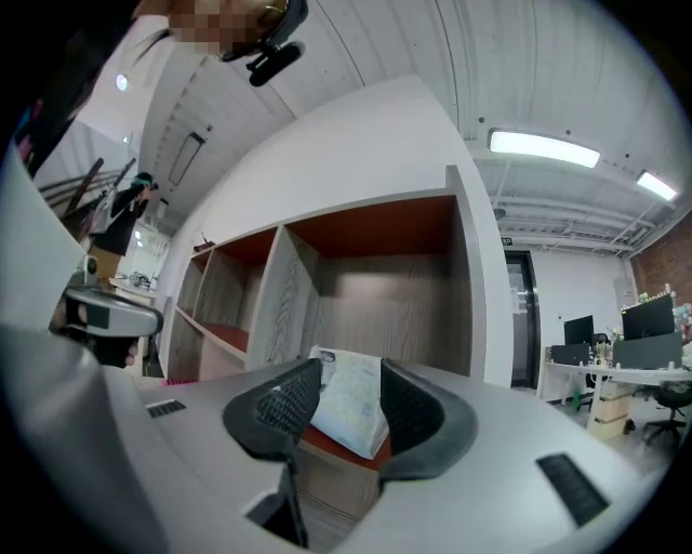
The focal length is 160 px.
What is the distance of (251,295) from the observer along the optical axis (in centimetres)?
46.4

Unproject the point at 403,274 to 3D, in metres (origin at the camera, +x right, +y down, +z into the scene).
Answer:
(0.104, -0.007, 0.297)

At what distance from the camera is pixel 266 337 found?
0.228 m

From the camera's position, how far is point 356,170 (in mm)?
454

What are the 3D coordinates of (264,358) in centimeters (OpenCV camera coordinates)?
(-13.0, 12.5, 22.2)

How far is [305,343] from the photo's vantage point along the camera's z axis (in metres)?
0.309

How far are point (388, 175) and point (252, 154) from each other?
5.510 ft

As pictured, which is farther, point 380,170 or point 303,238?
point 380,170

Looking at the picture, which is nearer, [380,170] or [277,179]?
[380,170]

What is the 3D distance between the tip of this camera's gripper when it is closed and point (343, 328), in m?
0.213

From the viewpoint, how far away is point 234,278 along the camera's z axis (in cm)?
45.6

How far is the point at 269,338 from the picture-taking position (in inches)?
9.17

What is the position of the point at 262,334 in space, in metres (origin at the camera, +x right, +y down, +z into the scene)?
(-0.129, 0.085, 0.221)

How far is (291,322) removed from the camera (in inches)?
10.89

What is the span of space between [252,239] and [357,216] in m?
0.262

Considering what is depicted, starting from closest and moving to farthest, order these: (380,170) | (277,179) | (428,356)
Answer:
(428,356)
(380,170)
(277,179)

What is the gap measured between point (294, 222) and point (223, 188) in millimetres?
1670

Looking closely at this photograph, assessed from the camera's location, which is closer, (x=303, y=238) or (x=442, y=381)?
(x=442, y=381)

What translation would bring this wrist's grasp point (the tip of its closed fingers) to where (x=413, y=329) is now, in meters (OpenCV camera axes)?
(0.119, 0.035, 0.156)

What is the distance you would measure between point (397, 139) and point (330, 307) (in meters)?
0.576

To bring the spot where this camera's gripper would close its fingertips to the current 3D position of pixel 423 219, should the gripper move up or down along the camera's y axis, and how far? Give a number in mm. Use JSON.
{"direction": "up", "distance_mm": 134}

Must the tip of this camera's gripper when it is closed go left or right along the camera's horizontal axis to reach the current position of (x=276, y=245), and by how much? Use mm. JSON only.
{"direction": "left", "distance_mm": 110}

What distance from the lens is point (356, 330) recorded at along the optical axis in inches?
11.97

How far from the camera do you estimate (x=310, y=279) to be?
32.4 centimetres

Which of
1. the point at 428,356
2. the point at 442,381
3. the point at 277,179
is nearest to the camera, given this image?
the point at 442,381

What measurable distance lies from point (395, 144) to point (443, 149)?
16.0cm

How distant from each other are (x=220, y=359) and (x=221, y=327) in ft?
0.725
